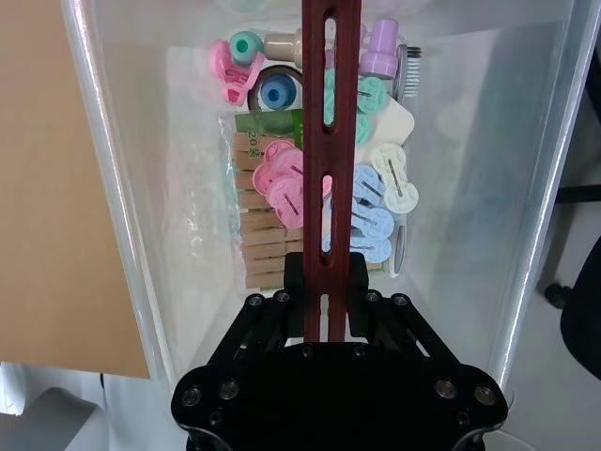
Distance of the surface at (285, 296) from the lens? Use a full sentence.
Measured from the camera, the surface at (285, 296) is 154 mm away.

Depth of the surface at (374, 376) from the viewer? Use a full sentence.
The estimated depth of the surface at (374, 376) from the camera is 112 mm.

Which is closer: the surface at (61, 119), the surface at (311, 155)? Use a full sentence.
Comparing how far the surface at (61, 119) and the surface at (311, 155) are from the camera, the nearer is the surface at (311, 155).

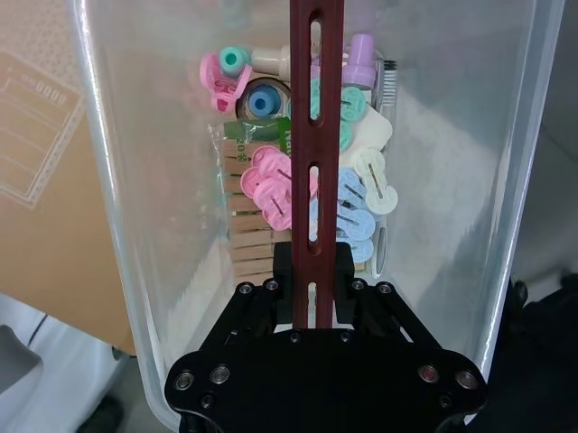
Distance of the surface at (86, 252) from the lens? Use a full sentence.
Measured from the camera, the surface at (86, 252) is 499 mm away.

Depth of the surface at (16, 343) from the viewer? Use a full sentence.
The estimated depth of the surface at (16, 343) from the camera is 534 mm.

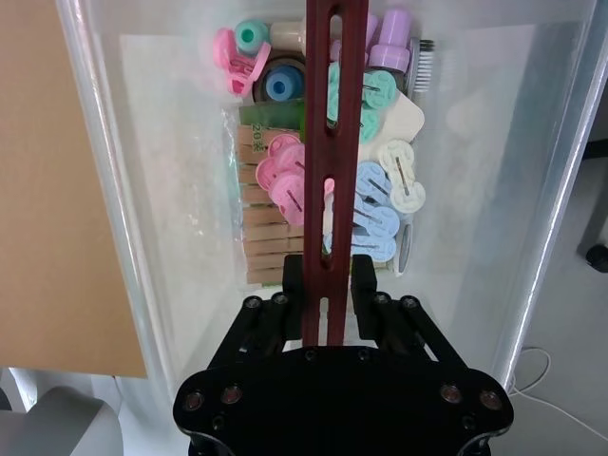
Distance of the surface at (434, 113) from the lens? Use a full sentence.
Measured from the camera, the surface at (434, 113) is 275 mm away.

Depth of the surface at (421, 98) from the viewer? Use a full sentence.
The estimated depth of the surface at (421, 98) from the camera is 270 mm.

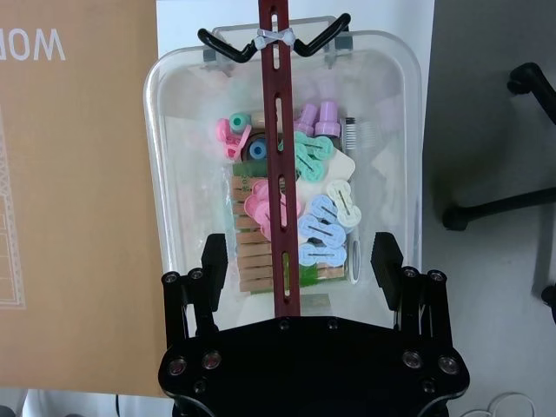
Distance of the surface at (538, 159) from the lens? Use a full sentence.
Measured from the camera, the surface at (538, 159) is 935 mm away.

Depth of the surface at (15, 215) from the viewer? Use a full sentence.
The estimated depth of the surface at (15, 215) from the camera is 470 mm.

